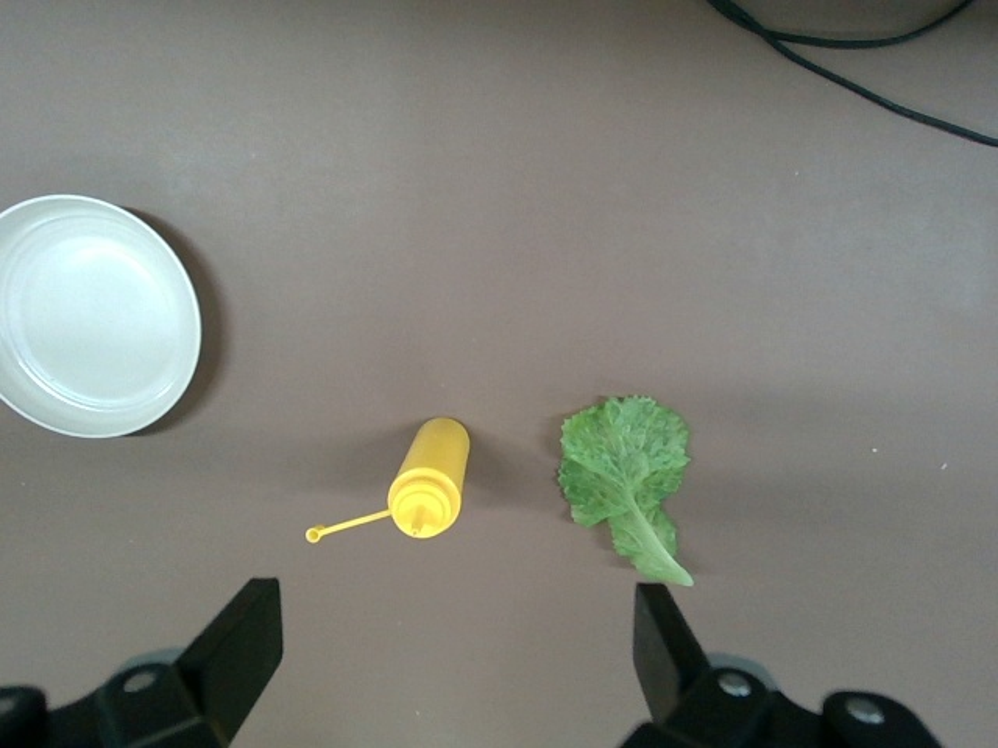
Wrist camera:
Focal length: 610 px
Measured at the fingertips, my distance to the yellow squeeze bottle is 21.5 cm.
The axial distance from the jaws to the lettuce leaf is 33.7 cm.
Laterally, the lettuce leaf lies away from the gripper tips by 11.7 cm to the right.
